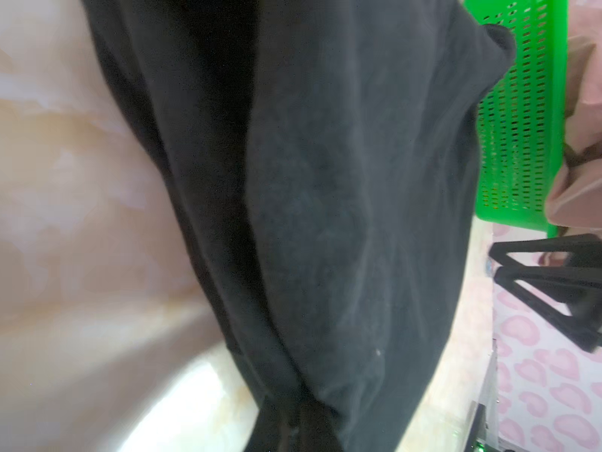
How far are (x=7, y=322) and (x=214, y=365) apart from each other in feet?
0.210

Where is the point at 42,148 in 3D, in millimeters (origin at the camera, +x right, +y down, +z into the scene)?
(-68, -19, 64)

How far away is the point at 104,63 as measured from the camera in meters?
0.072

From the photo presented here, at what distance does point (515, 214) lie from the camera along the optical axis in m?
0.380

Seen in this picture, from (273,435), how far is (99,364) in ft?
0.187

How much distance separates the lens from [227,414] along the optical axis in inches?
4.22

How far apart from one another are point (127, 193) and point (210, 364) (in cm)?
6.9

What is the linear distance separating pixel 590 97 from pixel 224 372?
0.394 meters

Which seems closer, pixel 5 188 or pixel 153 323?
pixel 5 188

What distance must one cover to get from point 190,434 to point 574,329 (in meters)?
0.284

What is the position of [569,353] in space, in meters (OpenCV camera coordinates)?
(0.593, 0.264, 0.579)

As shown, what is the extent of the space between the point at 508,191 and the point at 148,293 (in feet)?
1.501

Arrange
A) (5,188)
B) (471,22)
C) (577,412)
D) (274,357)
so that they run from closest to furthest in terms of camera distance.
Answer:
(5,188)
(274,357)
(471,22)
(577,412)

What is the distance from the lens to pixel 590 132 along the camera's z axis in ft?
0.904

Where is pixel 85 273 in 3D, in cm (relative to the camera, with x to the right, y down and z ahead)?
(-6.3, 1.3, 7.1)

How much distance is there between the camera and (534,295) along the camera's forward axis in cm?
22.3

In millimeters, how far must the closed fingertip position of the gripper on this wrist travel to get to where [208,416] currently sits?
40

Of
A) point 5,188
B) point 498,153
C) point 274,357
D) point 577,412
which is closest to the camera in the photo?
point 5,188

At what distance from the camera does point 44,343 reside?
6.6cm

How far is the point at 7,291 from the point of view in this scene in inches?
2.39

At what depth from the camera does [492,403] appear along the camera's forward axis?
0.623m

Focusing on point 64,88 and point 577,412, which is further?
point 577,412

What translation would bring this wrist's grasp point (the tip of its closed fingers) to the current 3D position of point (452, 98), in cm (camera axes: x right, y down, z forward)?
(9.0, -11.9, 5.3)

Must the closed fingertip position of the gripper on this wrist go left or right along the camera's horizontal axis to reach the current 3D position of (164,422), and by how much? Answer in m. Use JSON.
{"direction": "left", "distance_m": 0.045}

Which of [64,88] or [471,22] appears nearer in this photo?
[64,88]

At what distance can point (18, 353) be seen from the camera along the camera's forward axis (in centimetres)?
6.2

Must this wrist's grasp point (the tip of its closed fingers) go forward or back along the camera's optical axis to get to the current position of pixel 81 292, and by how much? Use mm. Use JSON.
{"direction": "back", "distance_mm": 23}
